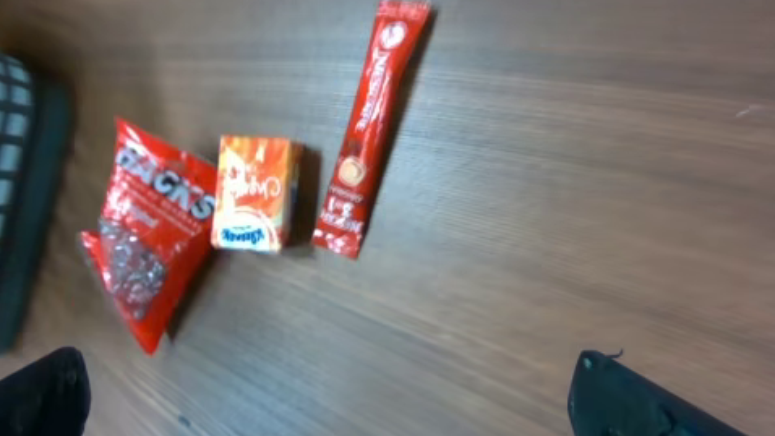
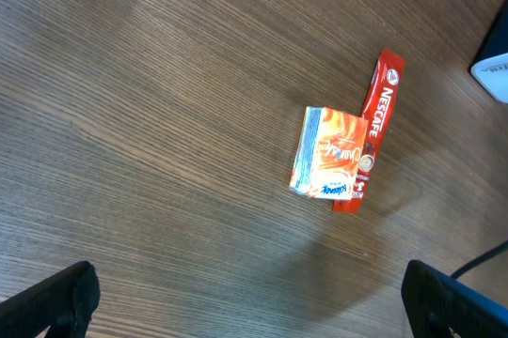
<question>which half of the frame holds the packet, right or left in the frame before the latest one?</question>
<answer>left</answer>
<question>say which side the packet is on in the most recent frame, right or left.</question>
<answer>right</answer>
